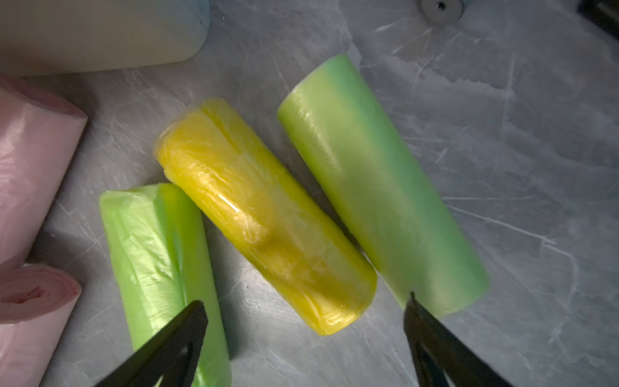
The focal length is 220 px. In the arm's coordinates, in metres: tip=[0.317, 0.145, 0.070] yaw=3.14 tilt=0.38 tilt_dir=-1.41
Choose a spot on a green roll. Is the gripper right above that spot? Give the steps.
Green roll: pixel (362, 163)
Spot straight below the gripper: (306, 292)
Error right in the image: about 0.027 m
Error up in the image: about 0.061 m
Image right, in the arm's axes = (cos(yaw), sin(yaw)) = (cos(3.14), sin(3.14)) = (-1.000, 0.002)
Image up, in the arm's axes = (-sin(yaw), cos(yaw)) = (-0.002, -1.000)
Move = error right * image right + error up * image up = 0.027 * (-1.000, 0.002) + 0.061 * (-0.002, -1.000) = (-0.027, -0.061) m
Goal = tip + move = (0.317, 0.145) + (-0.027, -0.061) = (0.290, 0.084) m
Distance to move = sqrt((-0.027)^2 + (-0.061)^2) = 0.067 m
Lined up (within 0.02 m)? 0.067 >= 0.02, so no
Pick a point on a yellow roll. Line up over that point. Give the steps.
Yellow roll: pixel (213, 157)
Spot straight below the gripper: (306, 292)
Error right in the image: about -0.045 m
Error up in the image: about 0.064 m
Image right, in the arm's axes = (cos(yaw), sin(yaw)) = (cos(3.14), sin(3.14)) = (-1.000, 0.002)
Image up, in the arm's axes = (-sin(yaw), cos(yaw)) = (-0.002, -1.000)
Move = error right * image right + error up * image up = -0.045 * (-1.000, 0.002) + 0.064 * (-0.002, -1.000) = (0.045, -0.064) m
Goal = tip + move = (0.317, 0.145) + (0.045, -0.064) = (0.362, 0.081) m
Distance to move = sqrt(0.045^2 + (-0.064)^2) = 0.078 m
Lined up already (within 0.02 m)? 0.078 >= 0.02, so no
